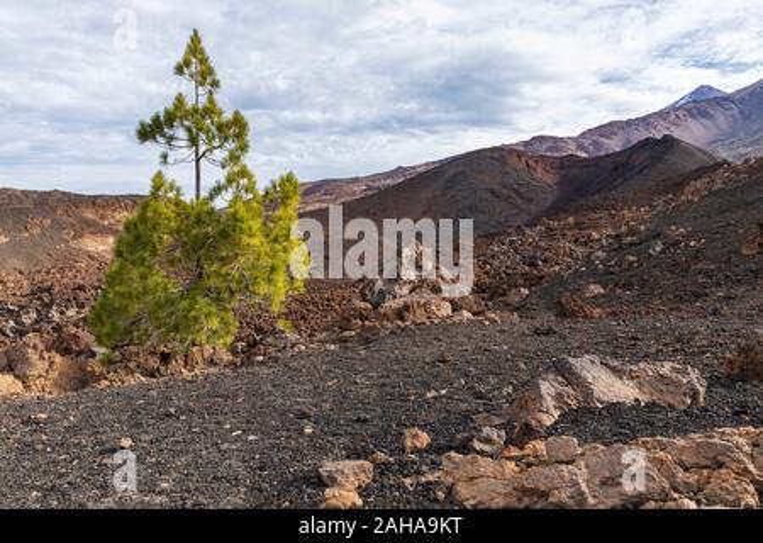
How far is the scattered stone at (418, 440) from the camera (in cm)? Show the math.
Edges: (401, 439), (431, 439)
Real size ≈ 20.8 cm
Apparent size = 431 − 401 = 30 px
Focal length ≈ 710 px
Distance = focal length × real size ÷ apparent size = 710 × 20.8 ÷ 30 = 492.3 cm
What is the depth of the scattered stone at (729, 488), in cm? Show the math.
Edges: (698, 494), (759, 495)
Real size ≈ 30.5 cm
Apparent size = √((759 − 698)² + (495 − 494)²) = 61 px
Distance = focal length × real size ÷ apparent size = 710 × 30.5 ÷ 61 = 355.0 cm
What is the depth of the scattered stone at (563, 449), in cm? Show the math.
Edges: (545, 449), (580, 449)
Real size ≈ 20.4 cm
Apparent size = 580 − 545 = 35 px
Distance = focal length × real size ÷ apparent size = 710 × 20.4 ÷ 35 = 413.8 cm
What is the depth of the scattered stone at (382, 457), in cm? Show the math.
Edges: (368, 459), (394, 459)
Real size ≈ 16.5 cm
Apparent size = 394 − 368 = 26 px
Distance = focal length × real size ÷ apparent size = 710 × 16.5 ÷ 26 = 450.6 cm
